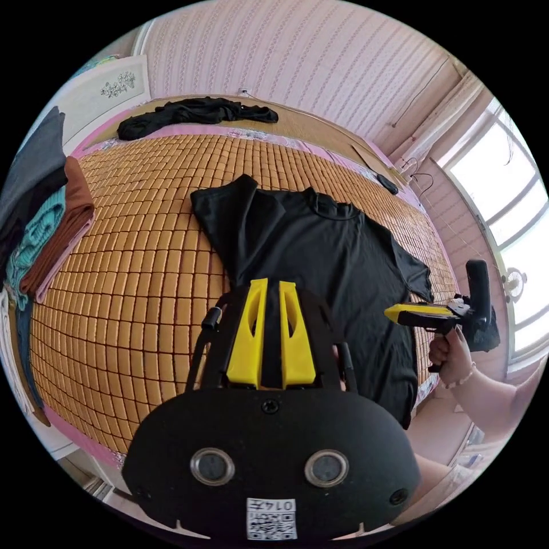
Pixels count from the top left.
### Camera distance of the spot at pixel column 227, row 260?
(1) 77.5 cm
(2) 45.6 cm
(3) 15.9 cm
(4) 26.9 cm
(4)

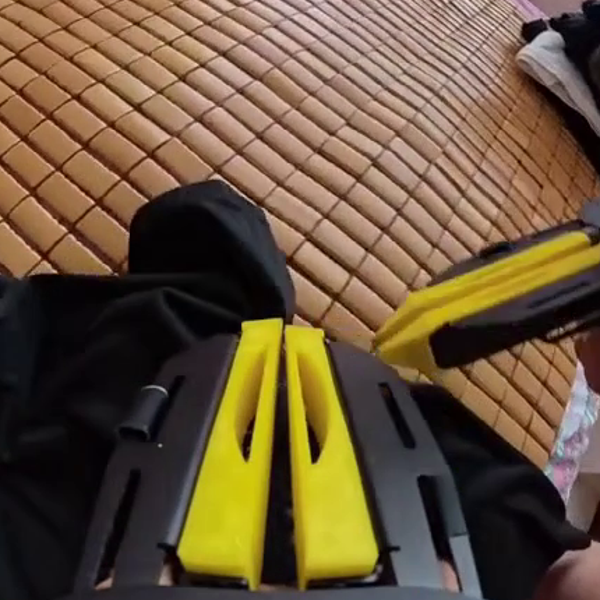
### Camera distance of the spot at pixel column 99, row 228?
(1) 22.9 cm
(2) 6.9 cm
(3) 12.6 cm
(1)

